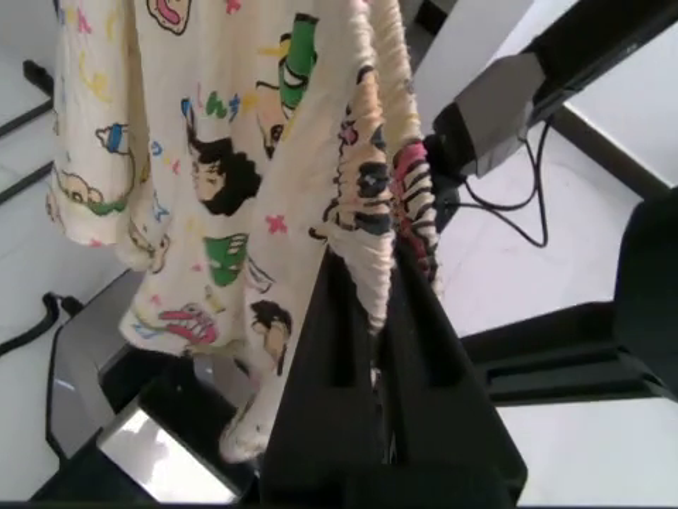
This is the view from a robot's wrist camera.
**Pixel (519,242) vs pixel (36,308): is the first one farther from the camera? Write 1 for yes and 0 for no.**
1

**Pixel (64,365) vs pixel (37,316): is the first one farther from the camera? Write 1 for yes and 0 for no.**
0

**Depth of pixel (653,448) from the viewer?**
1.51 m.

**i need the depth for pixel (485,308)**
1.58 m.

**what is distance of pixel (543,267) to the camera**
1.76 m.

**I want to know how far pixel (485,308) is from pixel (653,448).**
0.70 m.

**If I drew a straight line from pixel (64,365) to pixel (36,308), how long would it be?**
0.33 m.

